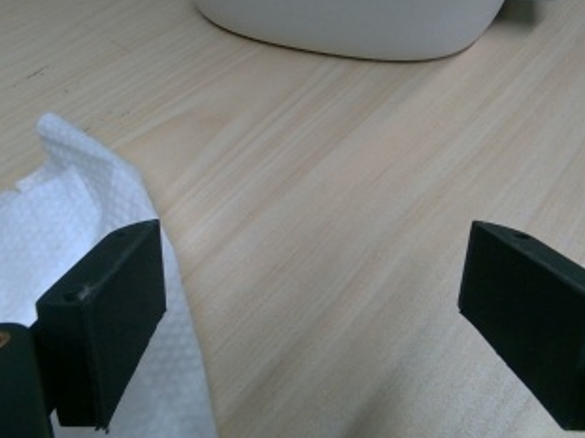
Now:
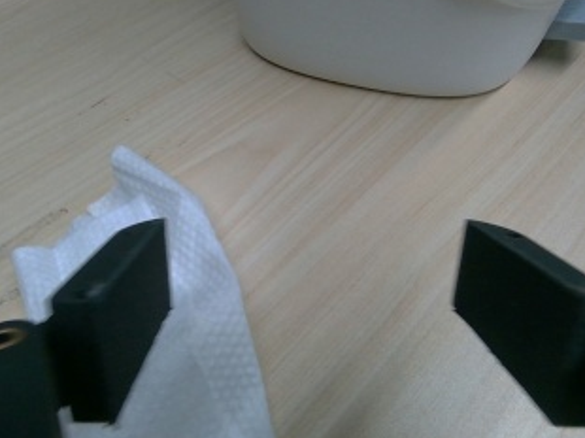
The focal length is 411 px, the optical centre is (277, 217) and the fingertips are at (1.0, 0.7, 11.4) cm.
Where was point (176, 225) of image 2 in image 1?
[109, 198]
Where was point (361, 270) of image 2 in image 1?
[315, 241]
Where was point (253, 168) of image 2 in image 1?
[201, 138]
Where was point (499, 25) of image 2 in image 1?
out of view
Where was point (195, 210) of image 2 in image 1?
[129, 180]
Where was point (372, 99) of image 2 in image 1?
[330, 64]
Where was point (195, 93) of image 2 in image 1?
[141, 62]
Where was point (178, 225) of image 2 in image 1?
[111, 197]
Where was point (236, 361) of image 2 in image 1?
[173, 343]
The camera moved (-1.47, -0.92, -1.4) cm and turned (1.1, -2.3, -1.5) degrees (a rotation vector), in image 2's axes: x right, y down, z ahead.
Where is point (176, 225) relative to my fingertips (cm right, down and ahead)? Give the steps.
In image 1: (109, 198)
Lens distortion: small
Corrected for the turn = (109, 198) rotated by (-1.1, 2.3, 1.5) degrees = (129, 202)
Shift in x = 129 − 176 = -47 px
Pixels from centre = 129 − 277 = -148 px
Depth = (focal length × move right − pixels from centre × move ahead) ÷ shift = (411 × (-1.47) − (-148) × (-1.4)) ÷ (-47) = (-604.17 − 207.2) ÷ (-47) = -811.37 ÷ (-47) = 17.3 cm
Right of the camera = (x − centre x) × depth ÷ focal length = (176 − 277) × 17.3 ÷ 411 = -4.3 cm
Down from the camera = (y − centre y) × depth ÷ focal length = (225 − 217) × 17.3 ÷ 411 = 0.3 cm
Offset = (right, down, depth) − fingertips = (-4.3, 0.3, 17.3) − (1.0, 0.7, 11.4) = (-5.3, -0.4, 5.9) cm
Between the fingers? no
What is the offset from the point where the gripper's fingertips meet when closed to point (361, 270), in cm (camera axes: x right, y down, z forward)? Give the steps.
In image 1: (315, 241)
Lens distortion: small
Corrected for the turn = (315, 241) rotated by (-1.1, 2.3, 1.5) degrees = (331, 250)
Shift in x = 331 − 361 = -30 px
Pixels from centre = 331 − 277 = 54 px
Depth = (focal length × move right − pixels from centre × move ahead) ÷ shift = (411 × (-1.47) − 54 × (-1.4)) ÷ (-30) = (-604.17 − (-75.6)) ÷ (-30) = -528.57 ÷ (-30) = 17.6 cm
Right of the camera = (x − centre x) × depth ÷ focal length = (361 − 277) × 17.6 ÷ 411 = 3.6 cm
Down from the camera = (y − centre y) × depth ÷ focal length = (270 − 217) × 17.6 ÷ 411 = 2.3 cm
Offset = (right, down, depth) − fingertips = (3.6, 2.3, 17.6) − (1.0, 0.7, 11.4) = (2.6, 1.6, 6.2) cm
Between the fingers? no
